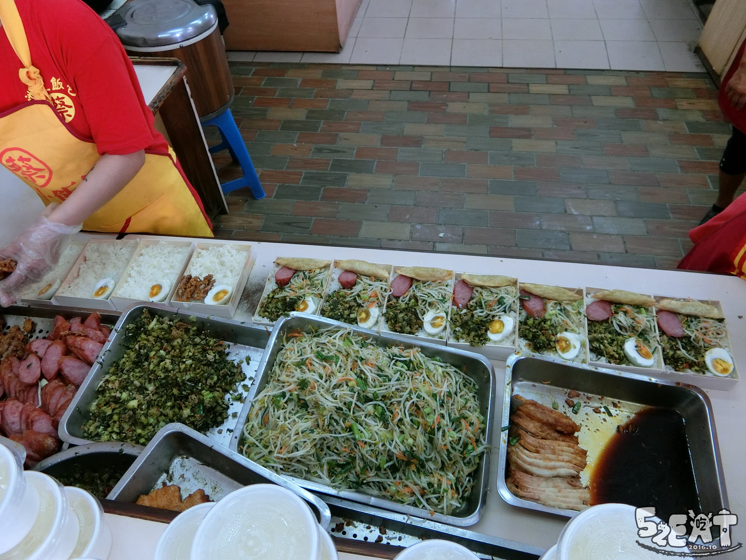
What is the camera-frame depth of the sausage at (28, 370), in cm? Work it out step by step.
Opposite edges: (30, 353), (30, 384)
Actual span across the line of sight: about 6.0 cm
Apparent span = 384 - 353 = 31 px
Focal length: about 540 px
Depth = focal length * actual span / apparent span = 540 * 6.0 / 31 = 104.5 cm
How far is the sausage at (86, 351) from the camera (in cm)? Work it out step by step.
Opposite edges: (66, 337), (99, 353)
Actual span across the line of sight: about 7.1 cm
Apparent span = sqrt((99 - 66)^2 + (353 - 337)^2) = 37 px
Depth = focal length * actual span / apparent span = 540 * 7.1 / 37 = 103.6 cm
